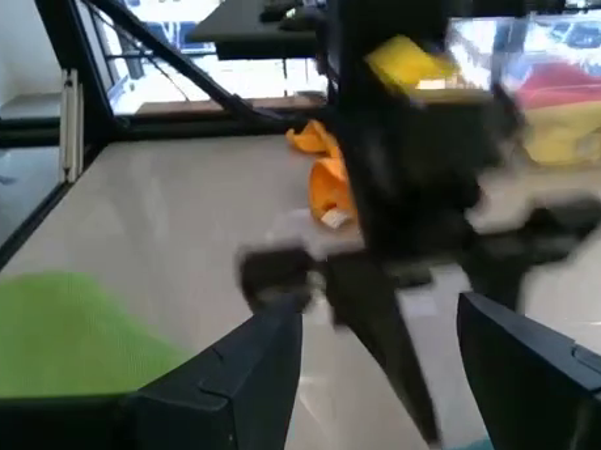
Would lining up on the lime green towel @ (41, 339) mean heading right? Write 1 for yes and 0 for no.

0

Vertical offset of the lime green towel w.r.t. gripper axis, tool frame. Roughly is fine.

down by 11 cm

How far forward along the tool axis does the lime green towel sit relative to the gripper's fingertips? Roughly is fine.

15 cm

